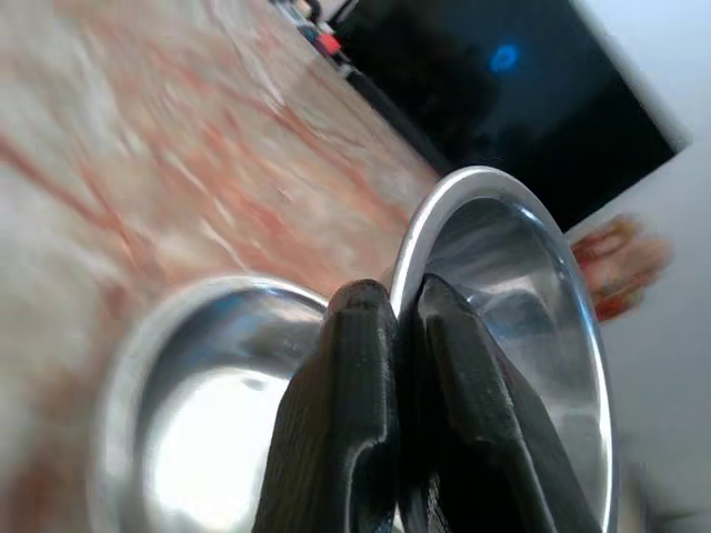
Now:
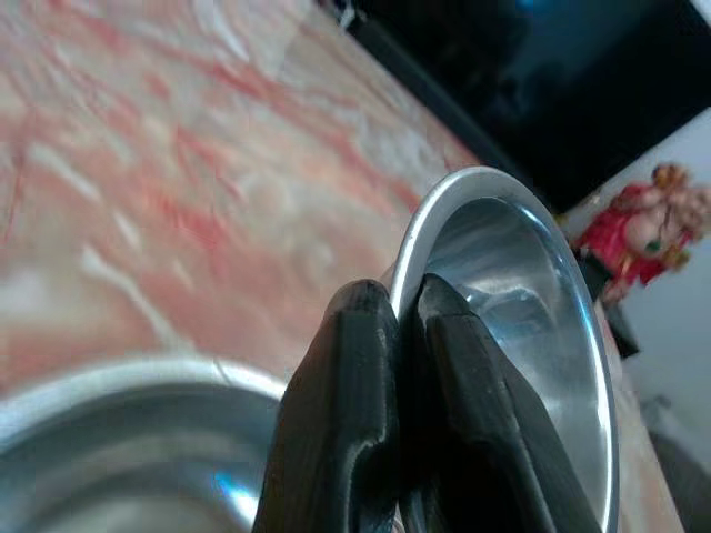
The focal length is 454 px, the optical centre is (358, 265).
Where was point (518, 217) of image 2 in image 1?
on the gripper
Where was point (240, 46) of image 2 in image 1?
[276, 91]
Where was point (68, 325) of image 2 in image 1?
[201, 267]
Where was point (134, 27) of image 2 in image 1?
[208, 72]
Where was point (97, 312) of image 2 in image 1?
[215, 262]
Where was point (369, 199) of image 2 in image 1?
[376, 217]
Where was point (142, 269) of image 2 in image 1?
[237, 240]
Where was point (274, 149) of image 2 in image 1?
[308, 171]
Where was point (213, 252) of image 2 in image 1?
[277, 237]
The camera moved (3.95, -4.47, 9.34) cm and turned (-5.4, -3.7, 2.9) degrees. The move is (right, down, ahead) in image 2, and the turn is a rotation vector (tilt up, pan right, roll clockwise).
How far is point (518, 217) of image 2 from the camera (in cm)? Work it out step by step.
Same point in image 1: it moves with the camera, so can't triangulate
Estimated depth ≈ 15.2 cm
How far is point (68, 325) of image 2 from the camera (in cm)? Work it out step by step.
Same point in image 1: (201, 267)
Lens distortion: small
Without the rotation = (201, 267) rotated by (5.4, 3.7, -2.9) degrees = (232, 232)
Disparity in x = 232 - 68 = 164 px
Pixels from centre = 232 - 358 = -126 px
Depth = (focal length · move right - pixels from centre · move ahead) / disparity = (454 · 3.95 - (-126) · 9.34) / 164 = (1793.3 - (-1176.84)) / 164 = 2970.14 / 164 = 18.1 cm
